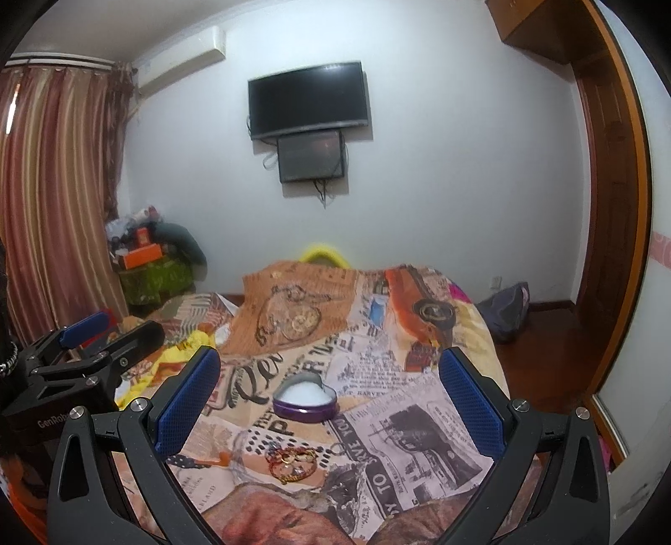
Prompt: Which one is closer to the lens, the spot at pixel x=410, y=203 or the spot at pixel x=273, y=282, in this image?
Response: the spot at pixel x=273, y=282

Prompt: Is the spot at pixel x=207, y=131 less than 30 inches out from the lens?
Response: no

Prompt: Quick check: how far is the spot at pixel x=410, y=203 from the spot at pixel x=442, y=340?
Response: approx. 40.1 inches

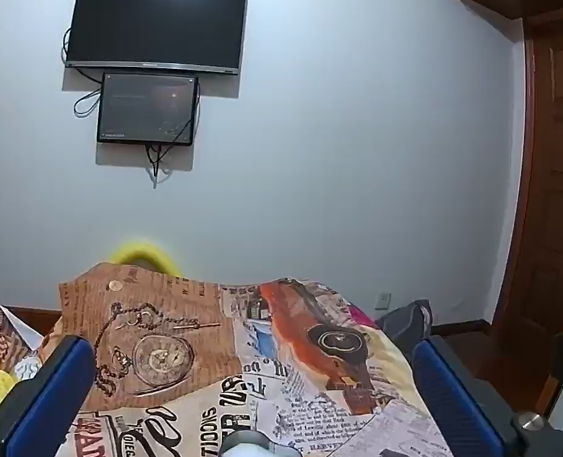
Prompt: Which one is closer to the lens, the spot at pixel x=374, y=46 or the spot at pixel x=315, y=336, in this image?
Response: the spot at pixel x=315, y=336

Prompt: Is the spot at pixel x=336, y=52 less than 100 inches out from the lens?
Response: yes

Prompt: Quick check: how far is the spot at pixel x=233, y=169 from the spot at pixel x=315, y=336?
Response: approx. 35.7 inches

